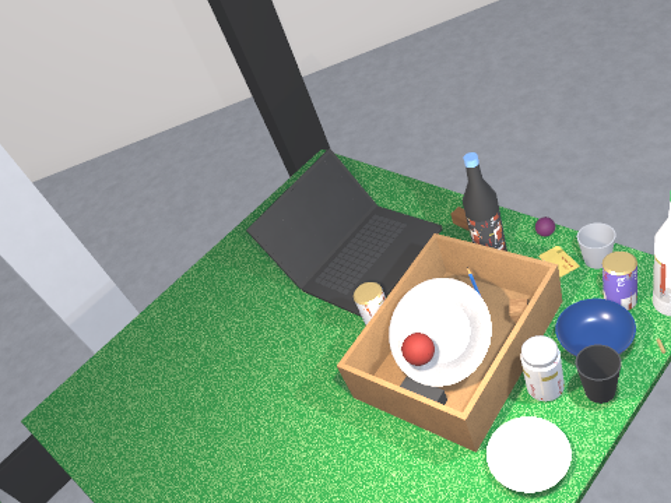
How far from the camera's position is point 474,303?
1.352 m

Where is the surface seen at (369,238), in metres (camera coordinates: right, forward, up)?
(0.091, 1.767, 0.034)

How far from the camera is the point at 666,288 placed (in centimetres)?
128.5

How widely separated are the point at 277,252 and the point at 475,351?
598 mm

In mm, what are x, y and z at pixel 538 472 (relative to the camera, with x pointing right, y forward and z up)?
(369, 1189, -401)

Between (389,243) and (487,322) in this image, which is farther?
(389,243)

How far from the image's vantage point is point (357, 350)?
4.554ft

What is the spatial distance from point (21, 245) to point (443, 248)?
1.555 meters

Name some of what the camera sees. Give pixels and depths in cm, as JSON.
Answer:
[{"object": "jar", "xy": [543, 368], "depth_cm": 121.5}, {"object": "bottle", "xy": [481, 207], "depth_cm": 145.4}, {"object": "ball", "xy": [418, 350], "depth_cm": 130.3}]

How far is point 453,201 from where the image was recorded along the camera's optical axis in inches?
70.23

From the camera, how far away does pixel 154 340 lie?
177.2cm

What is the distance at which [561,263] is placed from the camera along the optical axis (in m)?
1.519

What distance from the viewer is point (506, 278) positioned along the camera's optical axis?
1486 millimetres

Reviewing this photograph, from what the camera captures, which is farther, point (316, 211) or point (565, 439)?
point (316, 211)

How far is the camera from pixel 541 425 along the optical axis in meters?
1.242

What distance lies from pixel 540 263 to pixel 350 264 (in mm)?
514

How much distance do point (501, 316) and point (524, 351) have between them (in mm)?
235
